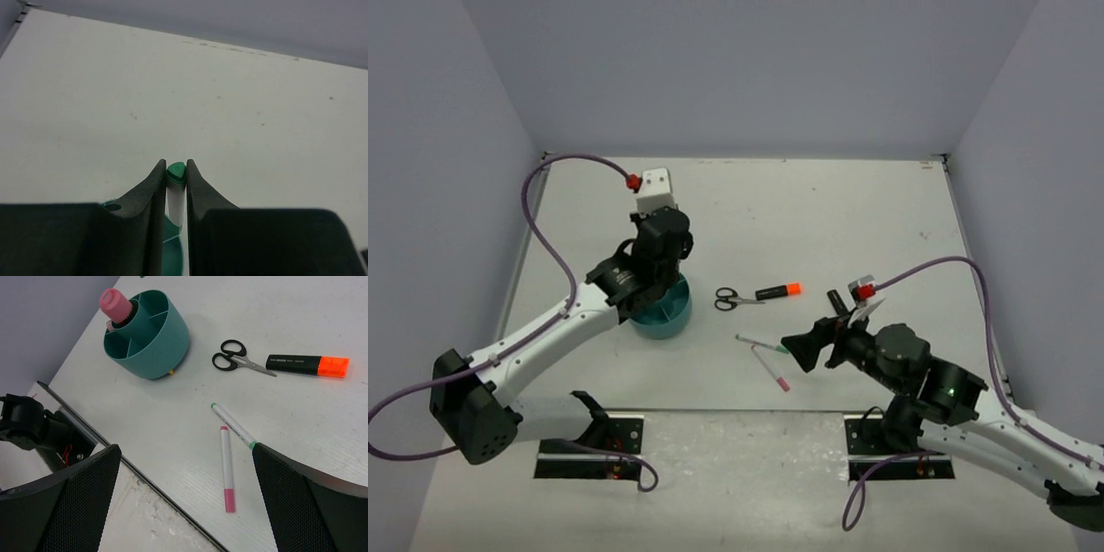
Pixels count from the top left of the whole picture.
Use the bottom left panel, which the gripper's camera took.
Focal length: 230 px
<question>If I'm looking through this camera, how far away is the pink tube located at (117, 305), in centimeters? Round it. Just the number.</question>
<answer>35</answer>
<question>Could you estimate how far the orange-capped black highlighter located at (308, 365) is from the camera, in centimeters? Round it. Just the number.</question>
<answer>31</answer>
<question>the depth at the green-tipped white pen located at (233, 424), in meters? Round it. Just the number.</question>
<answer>0.34</answer>
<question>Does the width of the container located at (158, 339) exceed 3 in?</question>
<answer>yes</answer>
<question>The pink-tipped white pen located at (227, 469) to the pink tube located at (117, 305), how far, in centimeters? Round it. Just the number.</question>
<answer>30</answer>
